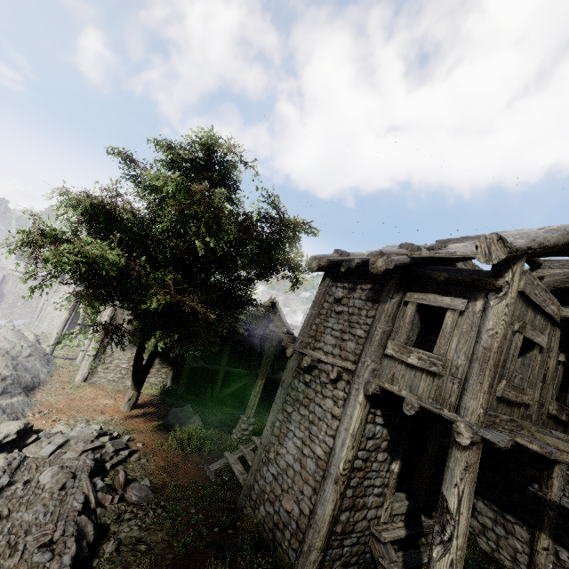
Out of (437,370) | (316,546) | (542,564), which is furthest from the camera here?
(542,564)

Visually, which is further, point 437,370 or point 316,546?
point 316,546

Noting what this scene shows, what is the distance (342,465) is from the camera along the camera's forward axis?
20.0ft

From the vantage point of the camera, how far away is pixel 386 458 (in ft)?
22.8

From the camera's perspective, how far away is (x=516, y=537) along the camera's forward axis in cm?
710

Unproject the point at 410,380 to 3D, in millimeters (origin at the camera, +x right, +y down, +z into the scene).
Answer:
(2603, 1978, 5887)

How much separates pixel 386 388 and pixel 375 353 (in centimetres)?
80

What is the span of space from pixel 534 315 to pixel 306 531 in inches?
257

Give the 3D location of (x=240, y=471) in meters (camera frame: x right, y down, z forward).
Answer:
(-1.47, 6.25, 9.50)

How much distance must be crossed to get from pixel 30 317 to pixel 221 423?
40057mm

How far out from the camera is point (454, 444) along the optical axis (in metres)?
4.76

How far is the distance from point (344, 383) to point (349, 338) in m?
1.15

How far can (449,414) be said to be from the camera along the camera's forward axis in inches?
195

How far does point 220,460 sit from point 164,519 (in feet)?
10.4

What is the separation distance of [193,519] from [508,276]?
30.4ft

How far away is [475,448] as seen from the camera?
4.60 meters

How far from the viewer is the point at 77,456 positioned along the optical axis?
905cm

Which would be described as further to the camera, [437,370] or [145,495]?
[145,495]

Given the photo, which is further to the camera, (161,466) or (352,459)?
(161,466)

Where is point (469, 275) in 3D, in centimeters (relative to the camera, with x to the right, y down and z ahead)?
(366, -18, 562)

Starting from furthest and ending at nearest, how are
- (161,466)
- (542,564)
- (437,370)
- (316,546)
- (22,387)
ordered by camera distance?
(22,387)
(161,466)
(542,564)
(316,546)
(437,370)

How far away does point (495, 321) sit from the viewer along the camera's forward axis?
5.02 meters

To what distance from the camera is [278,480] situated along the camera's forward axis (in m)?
7.37
